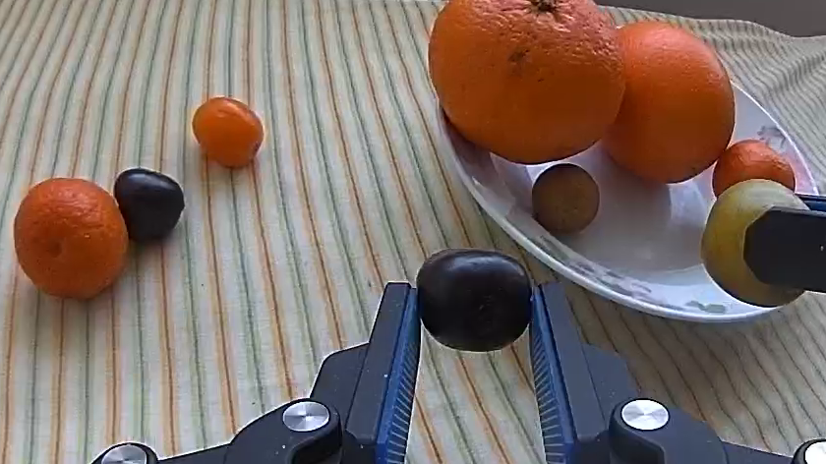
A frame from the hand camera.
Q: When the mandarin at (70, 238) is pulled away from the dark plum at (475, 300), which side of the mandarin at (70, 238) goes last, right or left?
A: right
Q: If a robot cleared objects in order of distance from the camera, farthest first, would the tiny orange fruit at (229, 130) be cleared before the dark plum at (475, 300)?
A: yes
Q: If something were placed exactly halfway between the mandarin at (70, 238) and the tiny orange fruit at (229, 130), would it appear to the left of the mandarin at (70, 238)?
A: no
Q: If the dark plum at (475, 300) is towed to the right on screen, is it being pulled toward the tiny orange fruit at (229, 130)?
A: no
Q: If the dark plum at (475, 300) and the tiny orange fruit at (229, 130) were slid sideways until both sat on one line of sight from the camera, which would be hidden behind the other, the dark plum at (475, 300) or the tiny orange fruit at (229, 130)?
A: the tiny orange fruit
